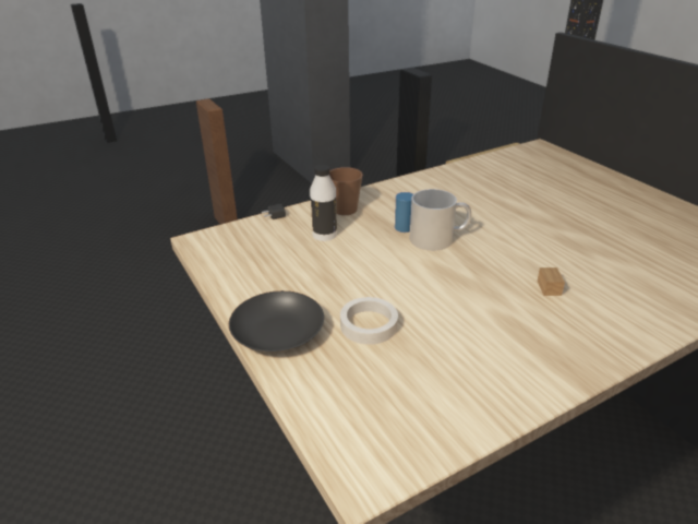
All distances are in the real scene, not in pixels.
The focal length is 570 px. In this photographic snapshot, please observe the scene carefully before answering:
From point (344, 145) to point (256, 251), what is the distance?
174.4 centimetres

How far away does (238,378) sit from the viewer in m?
1.747

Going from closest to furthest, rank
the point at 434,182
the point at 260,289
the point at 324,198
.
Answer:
the point at 260,289, the point at 324,198, the point at 434,182

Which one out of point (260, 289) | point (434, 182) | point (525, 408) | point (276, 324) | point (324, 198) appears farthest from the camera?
point (434, 182)

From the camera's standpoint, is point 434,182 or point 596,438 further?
point 596,438

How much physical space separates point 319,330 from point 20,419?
1.171 m

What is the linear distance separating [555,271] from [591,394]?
10.96 inches

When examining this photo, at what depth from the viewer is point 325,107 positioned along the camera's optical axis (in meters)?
2.675

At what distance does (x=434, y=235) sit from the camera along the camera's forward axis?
1.157m

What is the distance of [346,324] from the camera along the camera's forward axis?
94.7 cm

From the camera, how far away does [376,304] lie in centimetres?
100.0

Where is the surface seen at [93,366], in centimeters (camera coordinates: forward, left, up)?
(179.8, 80.2, -32.7)

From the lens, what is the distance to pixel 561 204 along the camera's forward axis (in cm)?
133.8

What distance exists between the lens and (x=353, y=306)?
0.994 meters

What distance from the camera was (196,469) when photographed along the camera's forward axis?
1475 millimetres

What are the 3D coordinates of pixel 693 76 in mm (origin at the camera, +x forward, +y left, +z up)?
(1249, -749, 403)

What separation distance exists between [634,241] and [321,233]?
2.147ft

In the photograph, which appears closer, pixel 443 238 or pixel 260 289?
pixel 260 289

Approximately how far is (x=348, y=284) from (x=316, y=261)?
0.102m

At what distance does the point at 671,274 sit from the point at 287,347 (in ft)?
2.444

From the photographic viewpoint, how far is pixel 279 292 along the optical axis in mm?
1015

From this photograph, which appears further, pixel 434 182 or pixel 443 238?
pixel 434 182

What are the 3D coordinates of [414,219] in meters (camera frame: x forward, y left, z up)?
(1.164, -0.134, 0.085)
